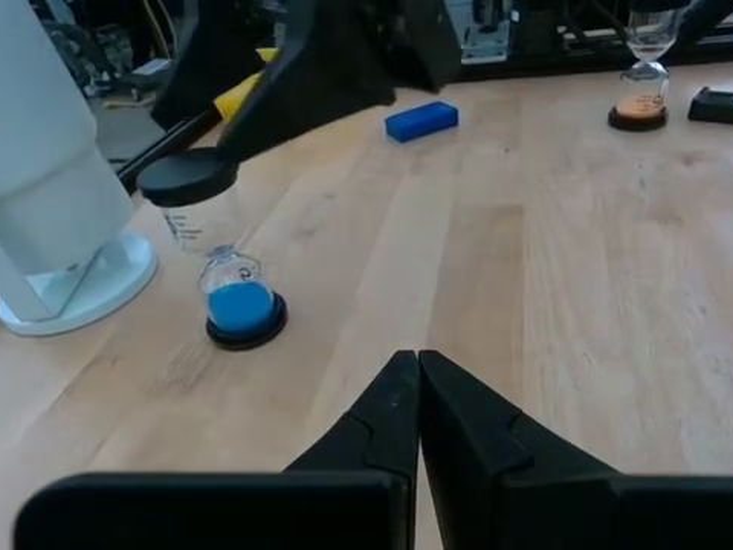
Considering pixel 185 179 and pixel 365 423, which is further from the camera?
pixel 185 179

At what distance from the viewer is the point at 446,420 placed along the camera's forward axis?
0.08 meters

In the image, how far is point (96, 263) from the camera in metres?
0.34

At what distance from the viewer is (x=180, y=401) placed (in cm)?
24.1

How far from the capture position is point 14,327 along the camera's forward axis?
300mm

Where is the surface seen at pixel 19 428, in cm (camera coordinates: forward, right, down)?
(24.2, -17.2, 7.6)

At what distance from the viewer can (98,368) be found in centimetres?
26.9

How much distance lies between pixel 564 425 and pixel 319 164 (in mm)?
315

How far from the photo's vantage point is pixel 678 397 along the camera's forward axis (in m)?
0.20

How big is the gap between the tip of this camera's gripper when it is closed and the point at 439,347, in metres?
0.14

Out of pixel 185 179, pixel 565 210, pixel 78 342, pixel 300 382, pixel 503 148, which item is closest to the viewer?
pixel 185 179

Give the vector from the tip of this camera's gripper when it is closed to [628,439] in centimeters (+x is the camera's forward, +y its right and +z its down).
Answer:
(8.0, 9.1, 4.3)

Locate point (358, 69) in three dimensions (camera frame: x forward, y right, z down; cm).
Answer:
(20.6, -0.3, -8.5)

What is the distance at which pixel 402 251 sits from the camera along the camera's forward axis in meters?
0.31

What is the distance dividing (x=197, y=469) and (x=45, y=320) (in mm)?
159

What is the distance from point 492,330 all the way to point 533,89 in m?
0.36

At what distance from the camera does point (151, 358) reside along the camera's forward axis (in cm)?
26.9

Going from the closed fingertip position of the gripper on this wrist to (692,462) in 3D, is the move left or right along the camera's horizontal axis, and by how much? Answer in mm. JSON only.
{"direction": "right", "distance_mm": 108}

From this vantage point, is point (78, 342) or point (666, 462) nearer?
point (666, 462)

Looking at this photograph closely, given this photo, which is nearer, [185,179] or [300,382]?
[185,179]

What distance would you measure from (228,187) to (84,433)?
0.14 metres

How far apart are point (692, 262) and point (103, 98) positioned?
4.26 m

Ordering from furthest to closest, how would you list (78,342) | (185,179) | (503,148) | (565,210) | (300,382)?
1. (503,148)
2. (565,210)
3. (78,342)
4. (300,382)
5. (185,179)

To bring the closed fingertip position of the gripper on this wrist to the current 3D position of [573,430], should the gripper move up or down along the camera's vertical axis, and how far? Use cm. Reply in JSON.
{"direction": "down", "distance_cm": 4.1}

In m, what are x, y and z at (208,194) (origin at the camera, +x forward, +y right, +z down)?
(0.216, -0.069, -0.035)

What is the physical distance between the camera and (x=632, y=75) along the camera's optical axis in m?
0.39

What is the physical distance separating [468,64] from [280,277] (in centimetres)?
37.6
